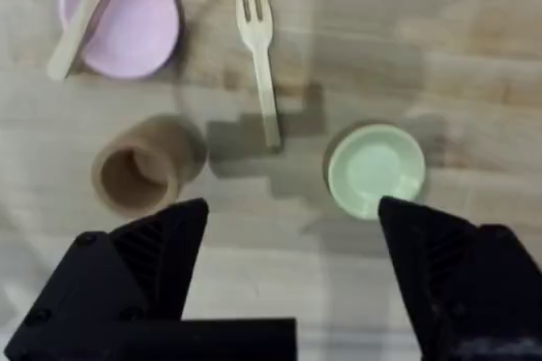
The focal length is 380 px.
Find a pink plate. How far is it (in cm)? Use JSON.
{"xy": [130, 47], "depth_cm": 27.0}
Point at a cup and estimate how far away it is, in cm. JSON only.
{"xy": [144, 166], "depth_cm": 29.9}
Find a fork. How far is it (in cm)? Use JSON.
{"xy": [261, 19], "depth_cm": 27.1}
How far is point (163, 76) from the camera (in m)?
0.284
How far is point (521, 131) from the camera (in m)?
0.315
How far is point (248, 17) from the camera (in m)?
0.271
